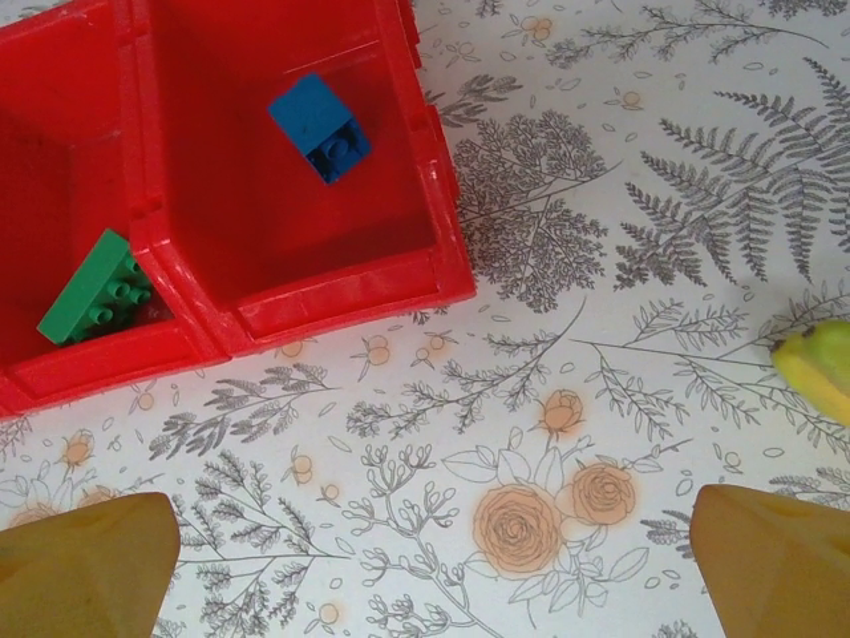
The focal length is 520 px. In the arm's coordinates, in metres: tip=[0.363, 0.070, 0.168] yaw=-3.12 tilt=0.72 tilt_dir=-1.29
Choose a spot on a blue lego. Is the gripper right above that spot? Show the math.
Blue lego: at (323, 129)
Where the gripper would land: (505, 476)
Error right in the picture ~ -0.075 m
Error up in the picture ~ 0.166 m
Picture right, in the arm's axes = (cos(yaw), sin(yaw)) = (cos(-3.12), sin(-3.12)) = (-1.000, -0.022)
Picture up, in the arm's axes = (-sin(yaw), cos(yaw)) = (0.022, -1.000)
Move = error right * picture right + error up * picture up = -0.075 * (-1.000, -0.022) + 0.166 * (0.022, -1.000) = (0.079, -0.164) m
Goal = tip + move = (0.363, 0.070) + (0.079, -0.164) = (0.442, -0.094) m
Length of the move = sqrt(0.079**2 + (-0.164)**2) = 0.182 m
Lined up (within 0.02 m)? 0.182 >= 0.02, so no
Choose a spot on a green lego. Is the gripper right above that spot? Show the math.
Green lego: at (98, 302)
Where the gripper would land: (505, 476)
Error right in the picture ~ -0.198 m
Error up in the picture ~ 0.089 m
Picture right, in the arm's axes = (cos(yaw), sin(yaw)) = (cos(-3.12), sin(-3.12)) = (-1.000, -0.022)
Picture up, in the arm's axes = (-sin(yaw), cos(yaw)) = (0.022, -1.000)
Move = error right * picture right + error up * picture up = -0.198 * (-1.000, -0.022) + 0.089 * (0.022, -1.000) = (0.200, -0.085) m
Goal = tip + move = (0.363, 0.070) + (0.200, -0.085) = (0.563, -0.015) m
Length of the move = sqrt(0.200**2 + (-0.085)**2) = 0.217 m
Lined up (within 0.02 m)? 0.217 >= 0.02, so no
